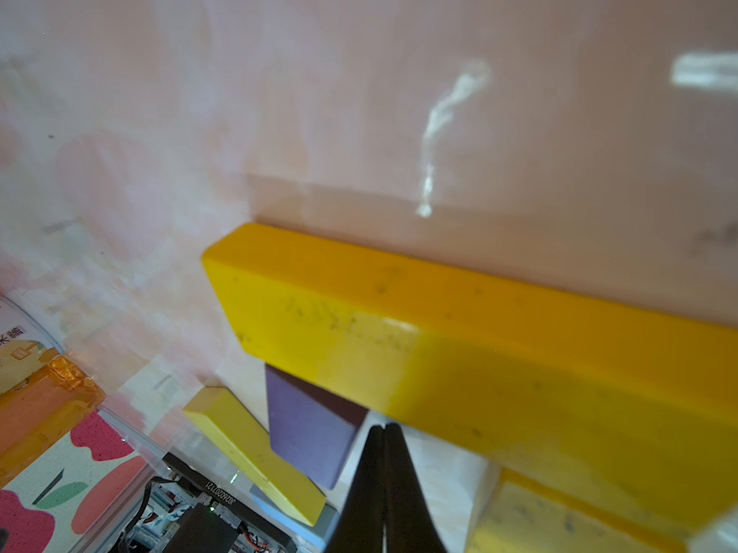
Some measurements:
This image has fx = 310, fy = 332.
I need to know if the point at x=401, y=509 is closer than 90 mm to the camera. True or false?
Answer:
true
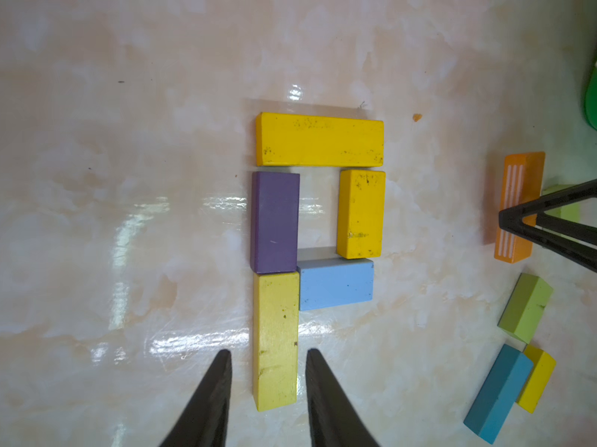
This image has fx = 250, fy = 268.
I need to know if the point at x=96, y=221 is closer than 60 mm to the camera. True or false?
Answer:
false
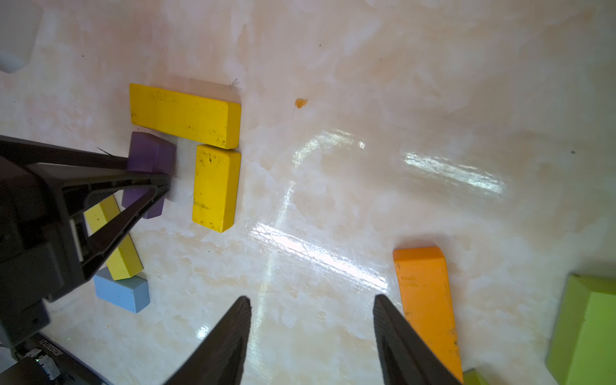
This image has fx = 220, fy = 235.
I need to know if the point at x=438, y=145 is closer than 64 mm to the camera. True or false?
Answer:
false
